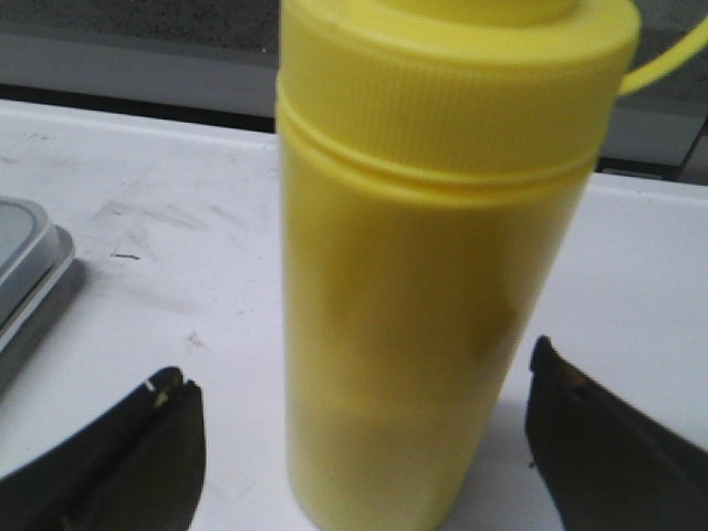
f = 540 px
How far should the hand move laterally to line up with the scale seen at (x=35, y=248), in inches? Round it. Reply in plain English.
The side-to-side move that centers the gripper on the scale seen at (x=35, y=248) is 5 in to the left.
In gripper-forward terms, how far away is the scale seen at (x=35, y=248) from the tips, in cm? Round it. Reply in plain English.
The remaining forward travel before the fingers are even with the scale seen at (x=35, y=248) is 11 cm.
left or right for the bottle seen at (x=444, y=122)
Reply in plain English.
In the photo, the bottle seen at (x=444, y=122) is found to the right of the gripper.
